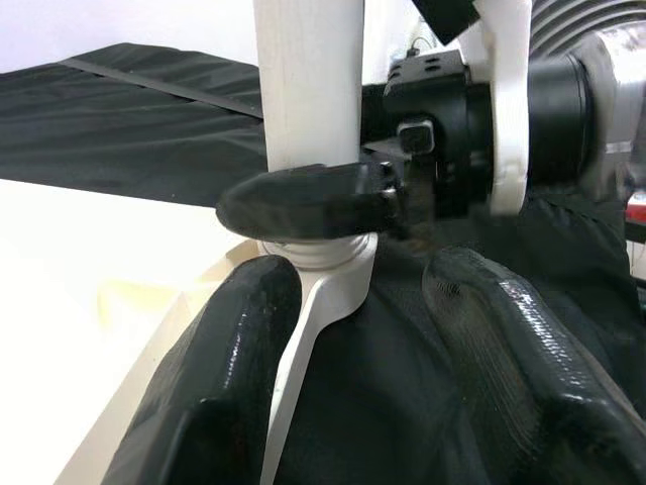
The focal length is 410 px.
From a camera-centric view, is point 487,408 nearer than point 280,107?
Yes

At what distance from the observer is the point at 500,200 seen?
0.444 ft

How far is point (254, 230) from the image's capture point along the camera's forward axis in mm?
143

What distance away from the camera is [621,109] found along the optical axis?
0.12 meters

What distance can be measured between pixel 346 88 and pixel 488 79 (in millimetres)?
45

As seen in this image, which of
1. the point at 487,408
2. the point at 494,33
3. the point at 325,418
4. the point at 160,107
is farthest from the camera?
the point at 160,107

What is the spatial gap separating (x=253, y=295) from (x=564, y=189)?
0.13 metres

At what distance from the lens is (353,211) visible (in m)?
0.13

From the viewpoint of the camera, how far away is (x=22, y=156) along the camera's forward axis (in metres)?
0.28

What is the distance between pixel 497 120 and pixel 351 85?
0.05 meters

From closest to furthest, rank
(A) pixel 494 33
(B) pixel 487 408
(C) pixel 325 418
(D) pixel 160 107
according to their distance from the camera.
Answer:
(B) pixel 487 408, (A) pixel 494 33, (C) pixel 325 418, (D) pixel 160 107

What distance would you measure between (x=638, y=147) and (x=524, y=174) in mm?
36

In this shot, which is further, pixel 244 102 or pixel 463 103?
pixel 244 102

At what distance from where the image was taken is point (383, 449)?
0.14 metres

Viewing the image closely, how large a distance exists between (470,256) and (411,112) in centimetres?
6.6

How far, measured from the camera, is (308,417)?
153 millimetres

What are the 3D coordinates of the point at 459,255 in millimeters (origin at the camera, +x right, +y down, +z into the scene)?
(30, 3, 91)

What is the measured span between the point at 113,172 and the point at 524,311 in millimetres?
267

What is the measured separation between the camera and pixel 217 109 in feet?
1.11

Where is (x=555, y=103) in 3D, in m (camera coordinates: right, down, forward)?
(0.074, -0.045, 0.130)

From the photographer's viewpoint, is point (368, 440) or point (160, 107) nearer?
point (368, 440)

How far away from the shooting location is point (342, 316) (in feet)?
0.62

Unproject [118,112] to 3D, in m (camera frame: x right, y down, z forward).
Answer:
(-0.171, -0.107, 0.335)
